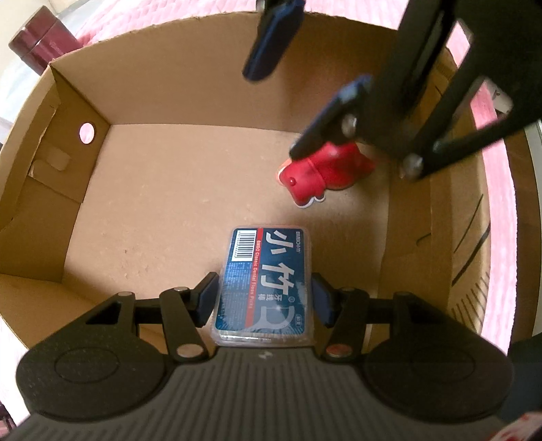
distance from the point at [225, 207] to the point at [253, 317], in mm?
~116 mm
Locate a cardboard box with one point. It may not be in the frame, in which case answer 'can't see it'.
[203, 84]
